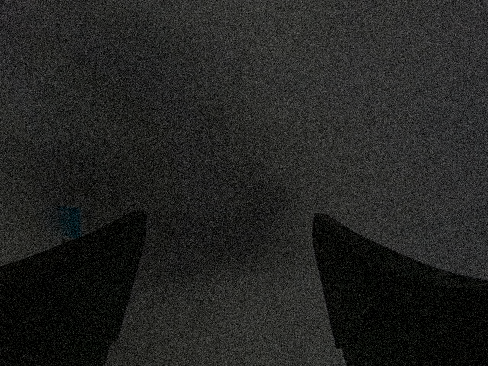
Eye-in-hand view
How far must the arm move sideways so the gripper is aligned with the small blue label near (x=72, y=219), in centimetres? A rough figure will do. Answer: left 8 centimetres
